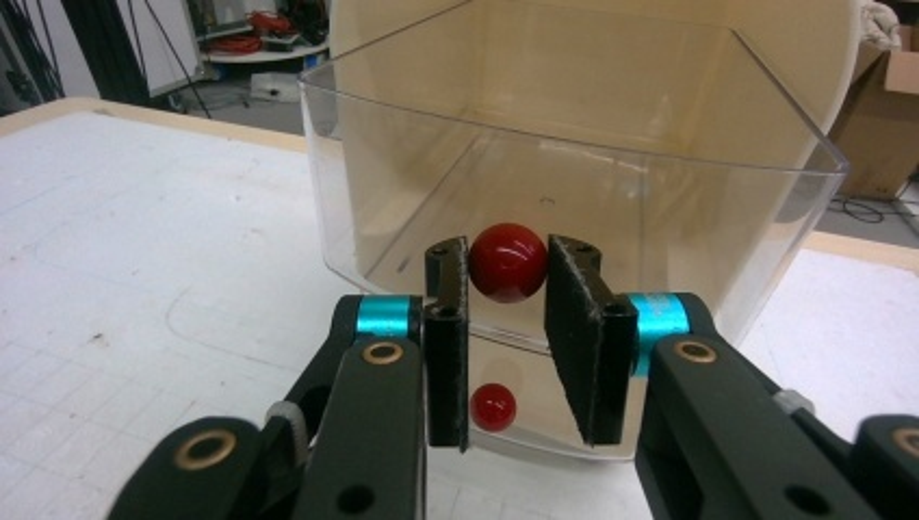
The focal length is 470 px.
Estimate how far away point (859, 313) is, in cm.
30.6
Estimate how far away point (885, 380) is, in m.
0.262
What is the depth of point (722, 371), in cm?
6.3
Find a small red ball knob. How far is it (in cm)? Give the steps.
Location: (508, 256)
Opposite edges: (508, 224), (508, 302)
Span in the image = 302 - 224 = 78 px
Actual span: about 2.0 cm
Distance from the camera = focal length * actual span / span in the image = 470 * 2.0 / 78 = 12.1 cm
